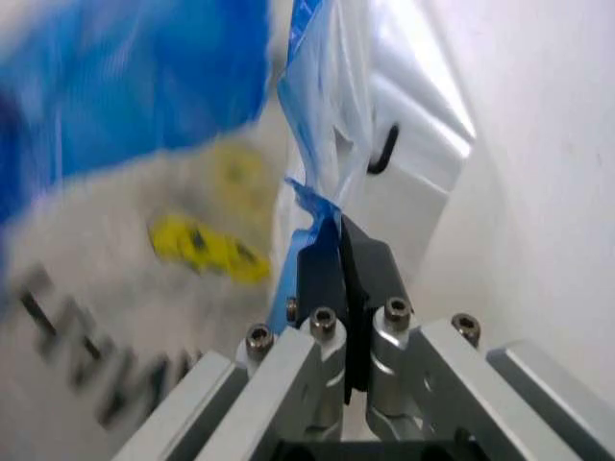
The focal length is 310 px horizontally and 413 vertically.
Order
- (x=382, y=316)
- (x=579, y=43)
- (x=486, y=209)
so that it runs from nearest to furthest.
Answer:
(x=382, y=316)
(x=579, y=43)
(x=486, y=209)

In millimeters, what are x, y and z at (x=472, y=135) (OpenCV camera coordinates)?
(126, -56, 231)

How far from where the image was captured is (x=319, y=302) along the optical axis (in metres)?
0.095

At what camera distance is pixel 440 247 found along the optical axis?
0.875ft

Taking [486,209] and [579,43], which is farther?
[486,209]

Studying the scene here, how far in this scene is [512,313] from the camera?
0.260 metres

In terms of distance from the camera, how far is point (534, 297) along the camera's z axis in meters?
0.250

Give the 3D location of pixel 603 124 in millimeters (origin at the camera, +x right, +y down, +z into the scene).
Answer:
(198, -55, 203)

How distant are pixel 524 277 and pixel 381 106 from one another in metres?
0.160

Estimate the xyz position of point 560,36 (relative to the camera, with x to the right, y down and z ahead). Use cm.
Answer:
(16.6, -9.6, 19.8)

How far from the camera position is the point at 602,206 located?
216 mm

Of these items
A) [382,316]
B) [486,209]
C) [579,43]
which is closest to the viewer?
[382,316]

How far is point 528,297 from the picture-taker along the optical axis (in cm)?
25.2

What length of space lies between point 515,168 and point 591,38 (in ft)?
0.229

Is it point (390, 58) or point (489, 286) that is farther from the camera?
point (489, 286)

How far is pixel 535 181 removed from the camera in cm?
22.6

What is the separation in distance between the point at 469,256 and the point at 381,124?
0.121 metres

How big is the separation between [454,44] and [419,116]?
0.054 metres

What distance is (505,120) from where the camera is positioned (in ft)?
0.729

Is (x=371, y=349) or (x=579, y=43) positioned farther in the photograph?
(x=579, y=43)

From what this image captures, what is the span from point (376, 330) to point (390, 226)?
14.4cm

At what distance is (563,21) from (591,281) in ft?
0.470

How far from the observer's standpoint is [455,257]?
26.4 centimetres
